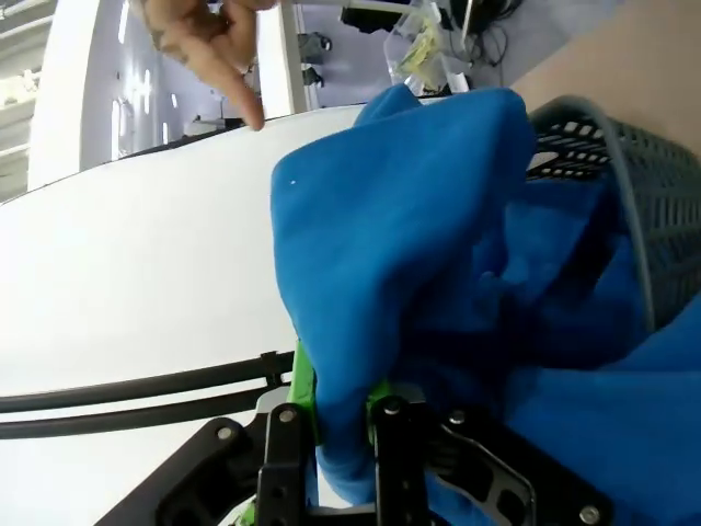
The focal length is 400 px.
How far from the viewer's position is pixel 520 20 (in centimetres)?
128.0

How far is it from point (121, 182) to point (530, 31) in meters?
1.490

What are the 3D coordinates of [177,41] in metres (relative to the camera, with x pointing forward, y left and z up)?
(0.233, 0.127, 0.162)

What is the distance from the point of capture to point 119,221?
2.620 ft

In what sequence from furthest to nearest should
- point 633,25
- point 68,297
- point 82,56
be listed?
point 82,56 → point 68,297 → point 633,25

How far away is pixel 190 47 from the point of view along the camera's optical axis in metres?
0.238

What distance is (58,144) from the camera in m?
2.089

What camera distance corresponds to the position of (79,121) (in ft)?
6.951

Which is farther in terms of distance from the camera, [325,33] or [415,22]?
[325,33]

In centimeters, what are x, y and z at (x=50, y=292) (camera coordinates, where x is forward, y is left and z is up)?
(72.8, 70.1, -5.7)

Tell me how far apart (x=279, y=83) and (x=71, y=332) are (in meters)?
1.234

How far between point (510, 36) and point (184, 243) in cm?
145.0

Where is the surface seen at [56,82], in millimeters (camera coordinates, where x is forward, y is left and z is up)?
(2046, 2136, 1319)

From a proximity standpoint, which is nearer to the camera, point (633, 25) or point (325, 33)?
point (633, 25)

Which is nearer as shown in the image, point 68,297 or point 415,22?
point 68,297

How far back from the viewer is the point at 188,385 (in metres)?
0.444

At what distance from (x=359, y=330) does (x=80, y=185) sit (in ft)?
3.245

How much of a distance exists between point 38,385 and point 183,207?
54.4 centimetres

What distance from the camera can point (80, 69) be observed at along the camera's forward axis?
6.876 ft

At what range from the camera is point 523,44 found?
130.7 centimetres

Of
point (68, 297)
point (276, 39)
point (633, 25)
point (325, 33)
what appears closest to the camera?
point (633, 25)

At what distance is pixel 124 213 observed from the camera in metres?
0.807

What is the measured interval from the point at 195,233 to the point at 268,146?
0.967 ft
